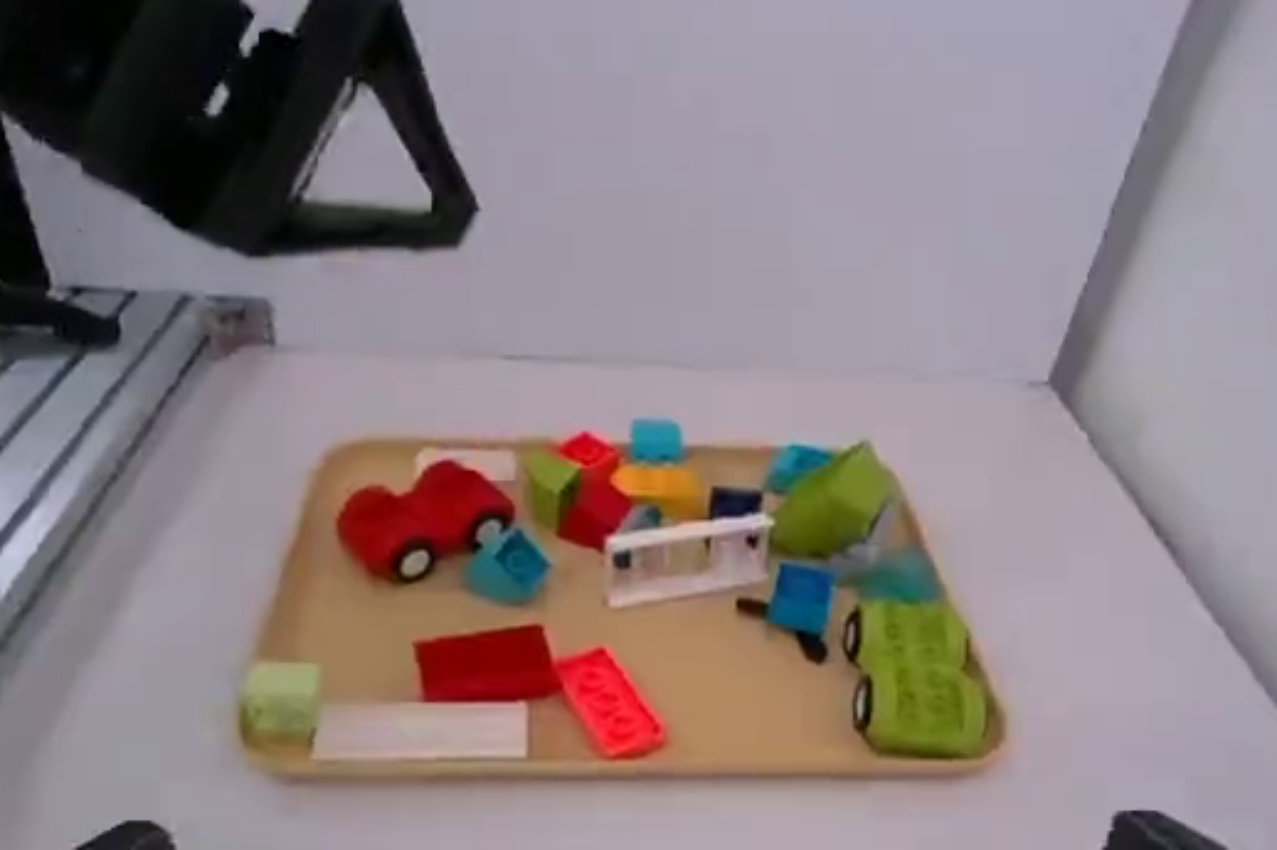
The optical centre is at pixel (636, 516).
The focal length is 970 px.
Query: What are the coordinates, in cm, of the car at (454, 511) in a camera-centered frame with axes x right, y down, z forward?
Result: (-10.4, -0.3, 55.6)
